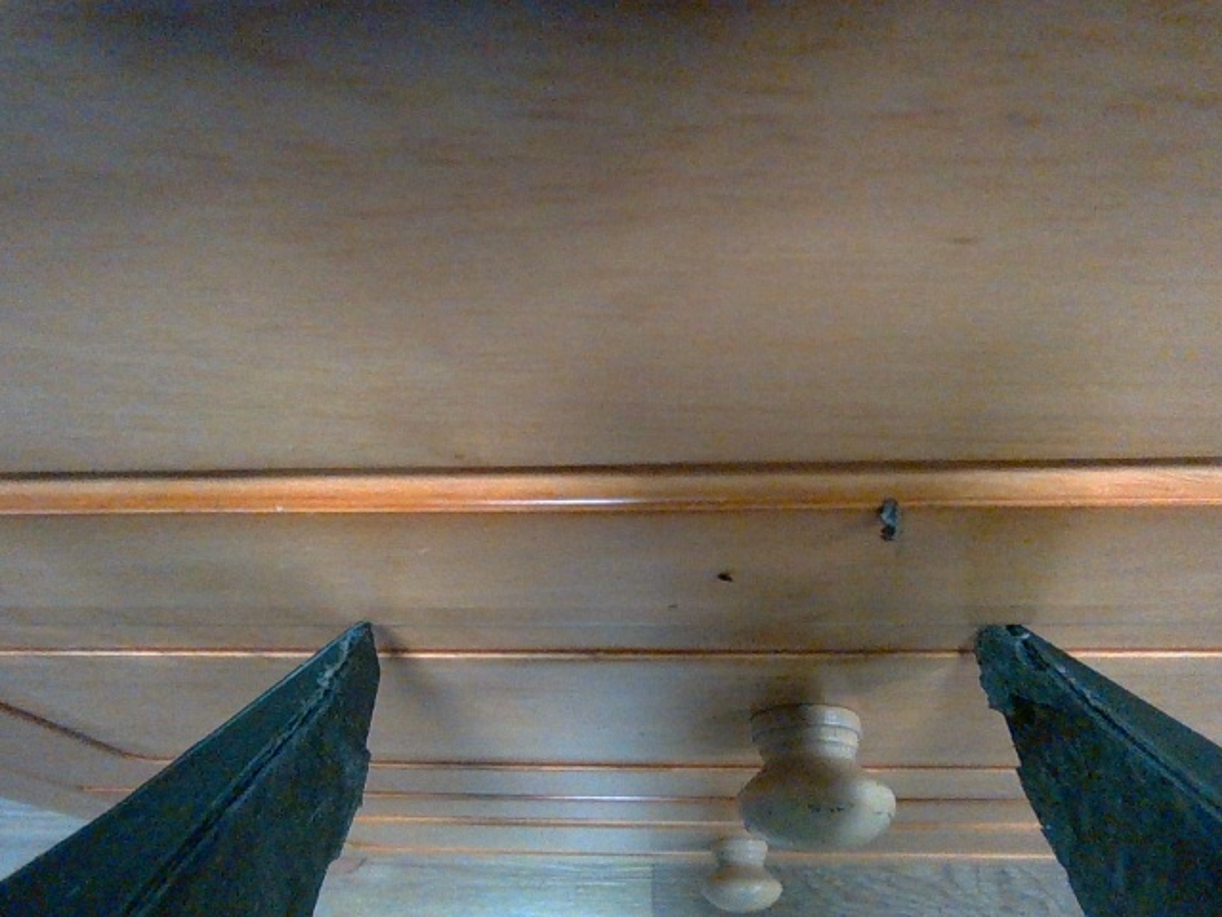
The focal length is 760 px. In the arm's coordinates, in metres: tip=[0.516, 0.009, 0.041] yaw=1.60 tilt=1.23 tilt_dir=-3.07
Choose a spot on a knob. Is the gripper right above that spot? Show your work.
Knob: pixel (818, 793)
Where the gripper would land: (671, 638)
Gap right in the picture ≈ 0.021 m
Gap up in the picture ≈ -0.013 m
Picture right, in the arm's axes = (cos(yaw), sin(yaw)) = (cos(1.60), sin(1.60)) = (-0.029, 1.000)
Picture up, in the arm's axes = (-sin(yaw), cos(yaw)) = (-1.000, -0.029)
Move = gap right * picture right + gap up * picture up = 0.021 * (-0.029, 1.000) + (-0.013) * (-1.000, -0.029) = (0.012, 0.021) m
New position = tip + move = (0.516, 0.009) + (0.012, 0.021) = (0.528, 0.030) m
Distance to move = sqrt(0.012^2 + 0.021^2) = 0.024 m
Lined up (within 0.02 m)? 0.024 >= 0.02, so no
